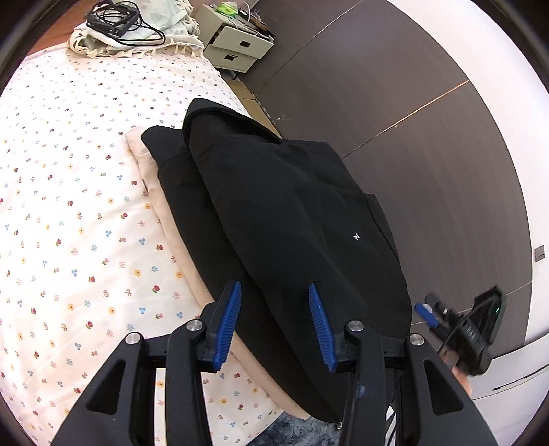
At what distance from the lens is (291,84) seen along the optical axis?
39.43 inches

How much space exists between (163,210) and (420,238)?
3.636 feet

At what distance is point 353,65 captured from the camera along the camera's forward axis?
761mm

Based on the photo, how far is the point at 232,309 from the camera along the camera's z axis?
3.74 inches

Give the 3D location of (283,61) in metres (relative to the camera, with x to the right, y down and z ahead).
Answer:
(0.066, -1.021, 0.961)

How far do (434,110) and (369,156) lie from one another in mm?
435

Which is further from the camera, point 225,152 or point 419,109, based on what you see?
point 419,109

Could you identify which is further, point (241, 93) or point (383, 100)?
point (241, 93)

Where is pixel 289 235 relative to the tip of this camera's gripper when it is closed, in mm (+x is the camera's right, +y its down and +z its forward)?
(11, -32, 4)

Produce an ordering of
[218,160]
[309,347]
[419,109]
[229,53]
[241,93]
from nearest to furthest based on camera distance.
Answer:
[309,347], [218,160], [419,109], [229,53], [241,93]

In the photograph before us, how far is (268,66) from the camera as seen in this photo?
1028 mm

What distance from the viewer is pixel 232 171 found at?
0.140 meters

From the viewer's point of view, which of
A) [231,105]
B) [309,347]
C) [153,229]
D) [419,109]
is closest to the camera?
[309,347]

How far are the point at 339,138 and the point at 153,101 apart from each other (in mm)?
957

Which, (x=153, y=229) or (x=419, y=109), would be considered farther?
(x=419, y=109)

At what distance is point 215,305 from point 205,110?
0.149m

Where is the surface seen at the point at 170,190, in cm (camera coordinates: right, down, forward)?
(-8.8, -3.4, 16.3)

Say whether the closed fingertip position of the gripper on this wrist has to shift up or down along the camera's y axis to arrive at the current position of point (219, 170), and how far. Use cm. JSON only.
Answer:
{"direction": "up", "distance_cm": 7.7}

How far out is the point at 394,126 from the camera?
0.787 metres

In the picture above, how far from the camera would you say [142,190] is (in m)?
0.178

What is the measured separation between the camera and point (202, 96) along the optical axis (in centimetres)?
29.5

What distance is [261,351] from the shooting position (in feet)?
0.466

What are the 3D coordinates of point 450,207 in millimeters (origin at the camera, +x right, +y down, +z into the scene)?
(848, -110, 732)

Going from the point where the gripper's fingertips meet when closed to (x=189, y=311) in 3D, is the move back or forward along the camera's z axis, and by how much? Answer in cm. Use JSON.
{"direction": "forward", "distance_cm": 3.6}

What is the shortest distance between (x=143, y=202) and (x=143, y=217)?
0.053 ft

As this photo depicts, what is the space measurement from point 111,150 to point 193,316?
7.76 inches

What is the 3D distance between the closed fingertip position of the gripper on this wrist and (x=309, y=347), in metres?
0.047
